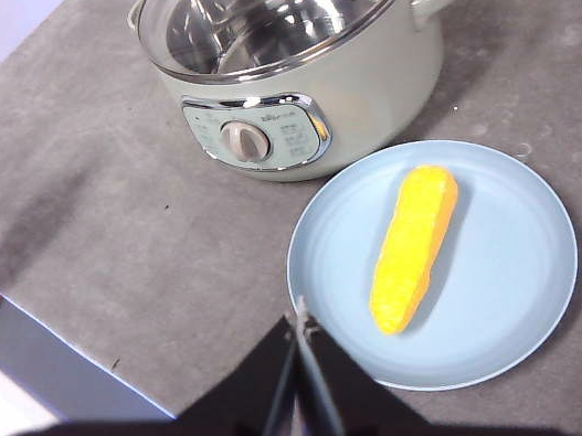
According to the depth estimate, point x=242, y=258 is 433 mm from the camera.
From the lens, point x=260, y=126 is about 372 mm away.
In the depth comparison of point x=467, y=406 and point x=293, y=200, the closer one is point x=467, y=406.
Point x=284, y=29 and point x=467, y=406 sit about 387 mm from each other.
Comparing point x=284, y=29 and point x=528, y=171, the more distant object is point x=284, y=29.
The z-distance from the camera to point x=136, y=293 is 452 mm.
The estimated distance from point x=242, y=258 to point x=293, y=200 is 70 mm.
